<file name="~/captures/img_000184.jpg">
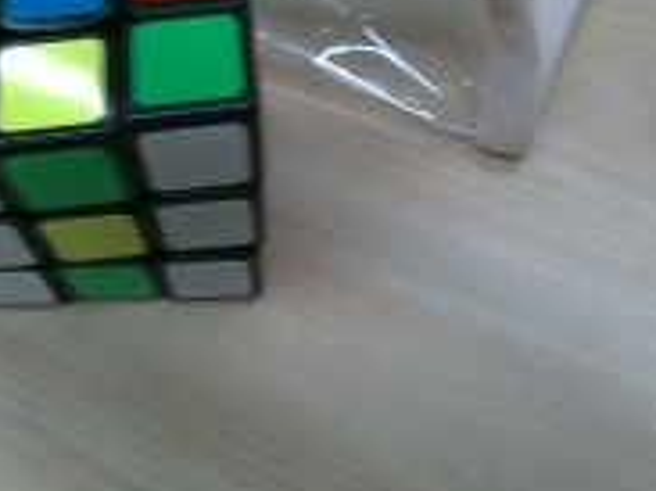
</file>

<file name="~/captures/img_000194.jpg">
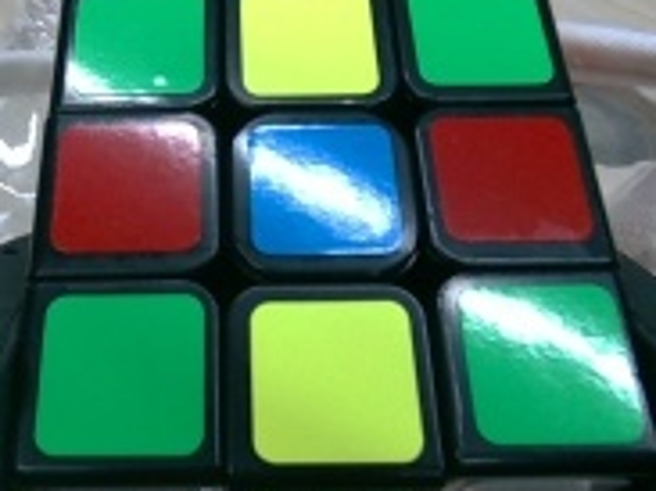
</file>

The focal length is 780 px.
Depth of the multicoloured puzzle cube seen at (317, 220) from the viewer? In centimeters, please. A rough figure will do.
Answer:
7 cm
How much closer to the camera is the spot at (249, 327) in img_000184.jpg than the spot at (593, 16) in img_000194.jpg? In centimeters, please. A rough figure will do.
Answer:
23 cm
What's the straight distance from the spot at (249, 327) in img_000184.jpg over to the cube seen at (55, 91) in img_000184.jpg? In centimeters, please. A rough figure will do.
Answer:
6 cm
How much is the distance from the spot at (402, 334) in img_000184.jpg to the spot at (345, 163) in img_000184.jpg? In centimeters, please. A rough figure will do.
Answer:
4 cm
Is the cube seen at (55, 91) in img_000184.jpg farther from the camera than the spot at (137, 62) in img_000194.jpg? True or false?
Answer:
True
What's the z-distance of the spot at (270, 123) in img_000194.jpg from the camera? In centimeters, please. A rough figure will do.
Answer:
7 cm
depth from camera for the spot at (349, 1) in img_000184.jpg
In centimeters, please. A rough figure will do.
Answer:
18 cm
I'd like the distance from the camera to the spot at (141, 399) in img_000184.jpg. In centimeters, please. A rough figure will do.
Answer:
14 cm
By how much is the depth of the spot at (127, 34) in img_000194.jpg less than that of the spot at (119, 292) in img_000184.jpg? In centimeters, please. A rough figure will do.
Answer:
7 cm
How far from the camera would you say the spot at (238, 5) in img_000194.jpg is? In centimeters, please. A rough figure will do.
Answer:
7 cm
